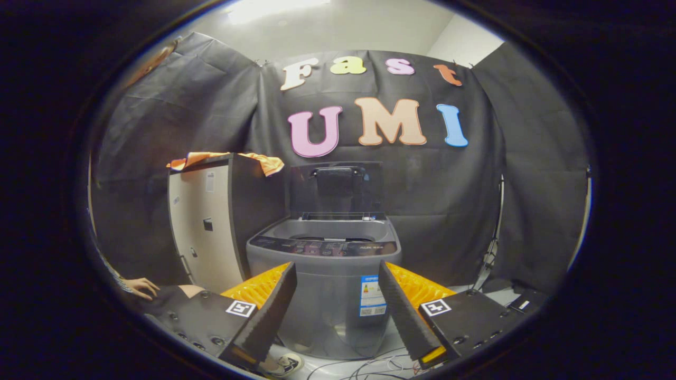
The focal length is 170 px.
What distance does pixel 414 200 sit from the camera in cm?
75.6

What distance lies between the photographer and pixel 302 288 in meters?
0.334

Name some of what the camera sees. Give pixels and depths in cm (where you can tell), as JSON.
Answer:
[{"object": "shoe", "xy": [288, 362]}, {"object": "dark control strip", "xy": [323, 246], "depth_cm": 37.8}, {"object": "sticker", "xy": [372, 296], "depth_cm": 32.3}, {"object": "grey top-loading washing machine", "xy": [323, 285], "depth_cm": 32.6}, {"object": "orange clothes", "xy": [271, 165], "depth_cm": 52.2}, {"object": "tall cabinet", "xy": [207, 227], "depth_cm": 38.2}]

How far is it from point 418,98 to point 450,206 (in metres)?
0.659

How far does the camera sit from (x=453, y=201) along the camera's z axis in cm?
72.4

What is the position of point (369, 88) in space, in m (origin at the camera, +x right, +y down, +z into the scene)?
(0.148, -0.662, 0.740)

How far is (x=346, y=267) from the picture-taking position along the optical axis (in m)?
0.318

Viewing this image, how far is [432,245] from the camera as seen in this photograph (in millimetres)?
754

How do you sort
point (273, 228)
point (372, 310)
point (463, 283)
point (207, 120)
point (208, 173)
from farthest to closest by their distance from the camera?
point (463, 283), point (207, 120), point (273, 228), point (208, 173), point (372, 310)

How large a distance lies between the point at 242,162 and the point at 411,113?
774 mm

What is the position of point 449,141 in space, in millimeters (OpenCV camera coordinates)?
(542, -322, 708)

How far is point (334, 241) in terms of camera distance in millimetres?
405

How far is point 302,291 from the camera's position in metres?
0.335

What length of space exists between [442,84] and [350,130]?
0.698 m

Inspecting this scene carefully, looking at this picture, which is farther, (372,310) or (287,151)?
(287,151)

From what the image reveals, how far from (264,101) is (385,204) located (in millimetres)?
972

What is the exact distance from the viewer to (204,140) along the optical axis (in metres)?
0.584

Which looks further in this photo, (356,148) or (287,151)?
(287,151)
